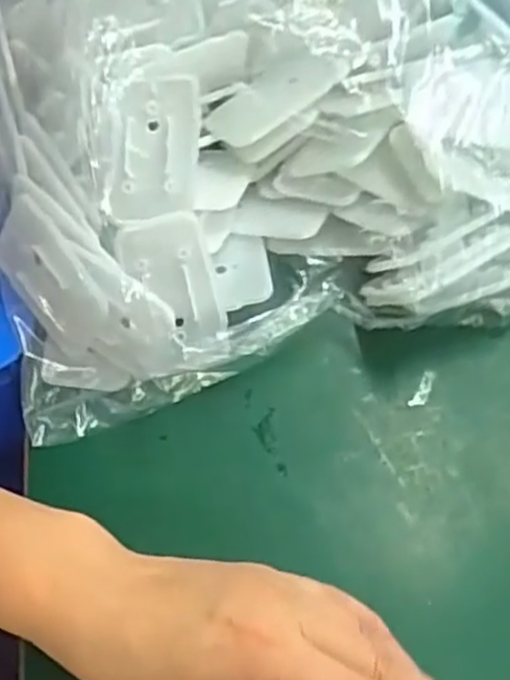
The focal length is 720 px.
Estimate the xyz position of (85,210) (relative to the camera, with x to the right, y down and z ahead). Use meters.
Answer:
(-0.079, -0.056, 0.349)

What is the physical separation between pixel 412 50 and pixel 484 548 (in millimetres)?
229

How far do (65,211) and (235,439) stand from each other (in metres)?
0.13

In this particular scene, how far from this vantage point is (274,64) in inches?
14.84

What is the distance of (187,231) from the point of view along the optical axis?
1.115 ft

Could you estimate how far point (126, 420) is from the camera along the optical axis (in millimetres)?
335

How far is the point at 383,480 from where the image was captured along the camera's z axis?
0.32 metres

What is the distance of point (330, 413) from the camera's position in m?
0.34

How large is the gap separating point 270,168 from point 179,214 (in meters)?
0.07

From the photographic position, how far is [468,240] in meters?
0.34

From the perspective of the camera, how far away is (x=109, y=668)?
0.751 feet

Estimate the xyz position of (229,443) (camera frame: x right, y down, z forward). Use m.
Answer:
(-0.012, 0.049, 0.332)

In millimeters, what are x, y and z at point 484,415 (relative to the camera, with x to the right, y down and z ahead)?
(106, 37, 336)

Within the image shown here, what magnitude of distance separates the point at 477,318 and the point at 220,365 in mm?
125

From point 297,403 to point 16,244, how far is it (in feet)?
0.49

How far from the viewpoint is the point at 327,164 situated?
36.3 cm

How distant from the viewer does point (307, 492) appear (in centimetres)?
32.0

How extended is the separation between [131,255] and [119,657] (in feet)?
0.60
